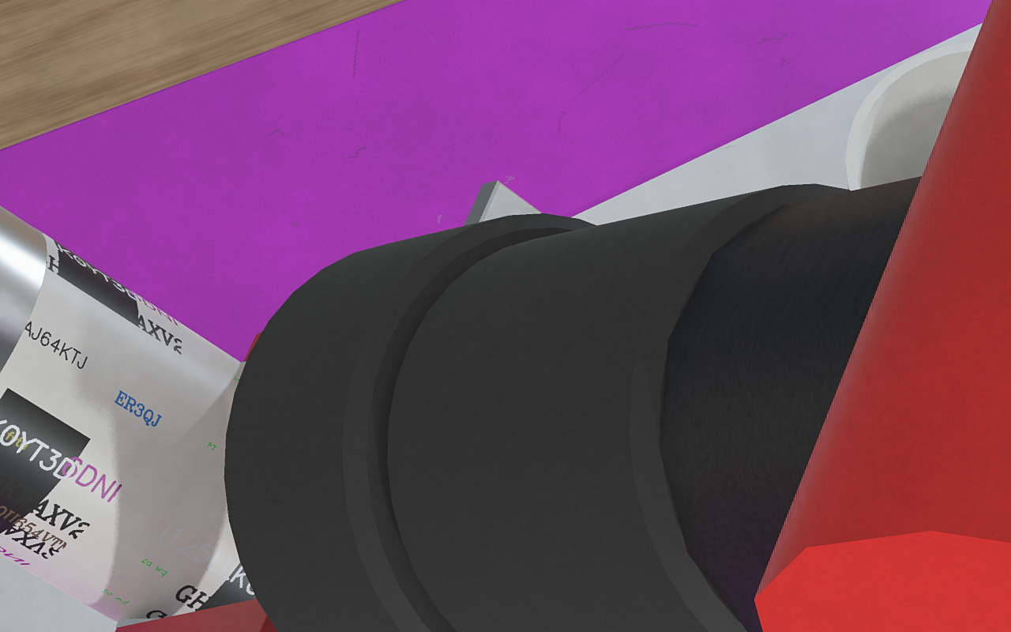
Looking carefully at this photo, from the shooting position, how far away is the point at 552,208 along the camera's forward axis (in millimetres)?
873

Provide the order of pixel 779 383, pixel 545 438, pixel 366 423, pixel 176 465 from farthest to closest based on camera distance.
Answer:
pixel 176 465 > pixel 366 423 > pixel 545 438 > pixel 779 383

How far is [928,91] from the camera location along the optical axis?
809 millimetres

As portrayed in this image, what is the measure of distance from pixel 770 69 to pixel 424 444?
0.507m

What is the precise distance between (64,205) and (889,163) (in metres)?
0.267

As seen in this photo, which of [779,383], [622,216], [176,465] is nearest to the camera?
[779,383]

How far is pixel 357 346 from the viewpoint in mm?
429

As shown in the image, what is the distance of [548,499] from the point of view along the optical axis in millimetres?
387

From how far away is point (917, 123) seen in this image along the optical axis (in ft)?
2.686

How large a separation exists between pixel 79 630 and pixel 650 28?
28.1 cm

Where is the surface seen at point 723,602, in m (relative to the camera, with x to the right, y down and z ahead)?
(0.030, 0.040, 0.373)

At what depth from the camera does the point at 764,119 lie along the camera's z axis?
89.0 cm

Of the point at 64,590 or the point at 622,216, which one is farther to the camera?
the point at 622,216

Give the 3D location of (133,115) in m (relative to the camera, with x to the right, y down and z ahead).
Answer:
(-0.124, -0.067, 0.891)

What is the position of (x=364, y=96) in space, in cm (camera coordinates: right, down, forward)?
(-4.7, -7.3, 89.4)

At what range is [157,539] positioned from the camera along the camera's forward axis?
1.708 feet

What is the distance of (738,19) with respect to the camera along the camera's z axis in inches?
35.79

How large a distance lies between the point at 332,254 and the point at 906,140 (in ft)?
0.614

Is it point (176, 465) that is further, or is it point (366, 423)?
point (176, 465)

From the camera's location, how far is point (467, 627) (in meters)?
0.422

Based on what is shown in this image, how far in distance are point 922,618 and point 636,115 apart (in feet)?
1.949

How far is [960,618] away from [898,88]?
1.681ft

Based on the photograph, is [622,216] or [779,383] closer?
[779,383]
